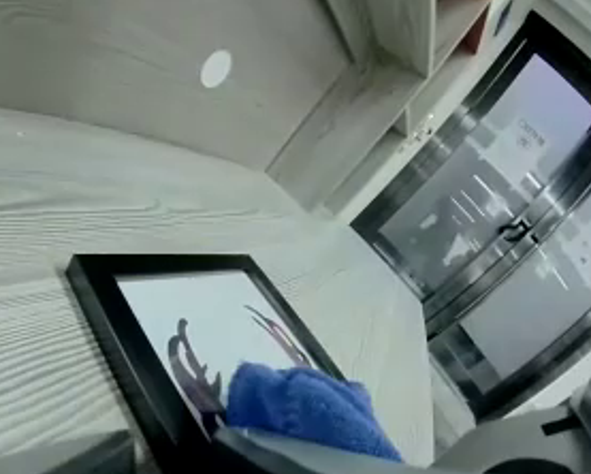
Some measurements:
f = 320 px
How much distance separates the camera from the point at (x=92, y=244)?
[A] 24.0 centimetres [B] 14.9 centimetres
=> [B] 14.9 centimetres
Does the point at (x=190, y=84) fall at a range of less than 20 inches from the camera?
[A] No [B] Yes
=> [B] Yes
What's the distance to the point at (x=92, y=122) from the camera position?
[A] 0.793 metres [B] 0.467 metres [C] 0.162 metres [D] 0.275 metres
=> [D] 0.275 metres
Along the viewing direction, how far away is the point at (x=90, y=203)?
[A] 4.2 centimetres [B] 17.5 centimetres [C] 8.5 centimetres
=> [B] 17.5 centimetres
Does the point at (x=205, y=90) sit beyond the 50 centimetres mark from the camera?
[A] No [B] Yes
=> [A] No
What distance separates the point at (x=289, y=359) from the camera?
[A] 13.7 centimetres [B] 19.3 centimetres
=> [B] 19.3 centimetres
